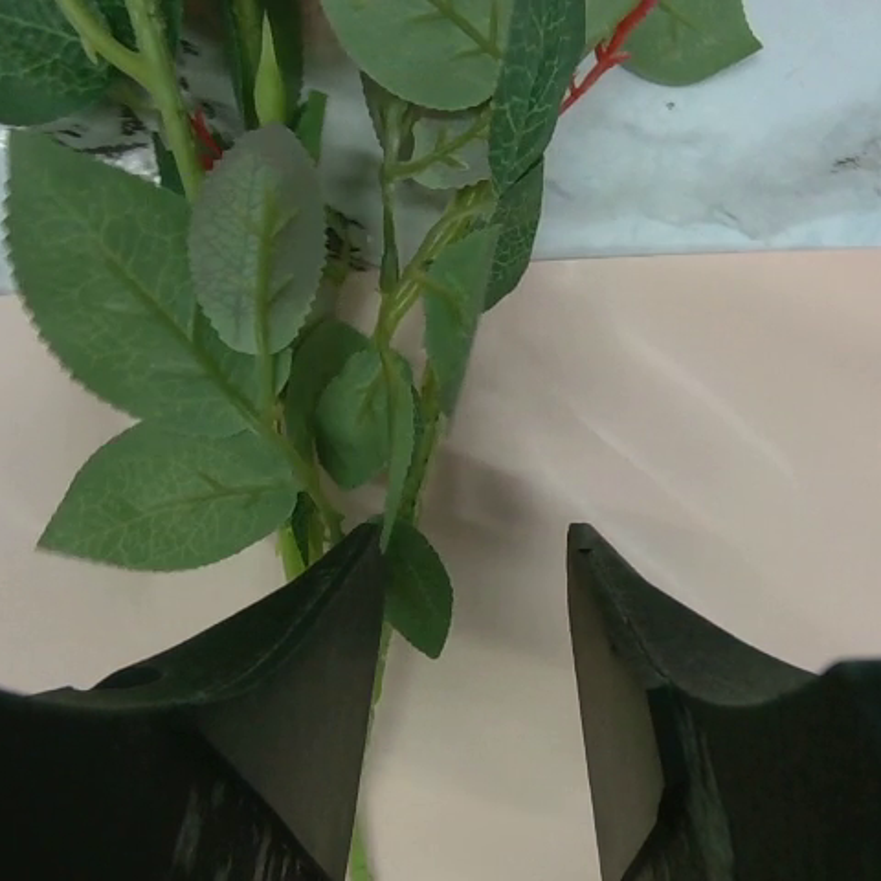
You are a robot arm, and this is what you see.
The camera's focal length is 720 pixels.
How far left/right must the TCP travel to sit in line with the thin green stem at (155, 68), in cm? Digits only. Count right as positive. -6.0
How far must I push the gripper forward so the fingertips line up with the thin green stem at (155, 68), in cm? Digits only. 6.1
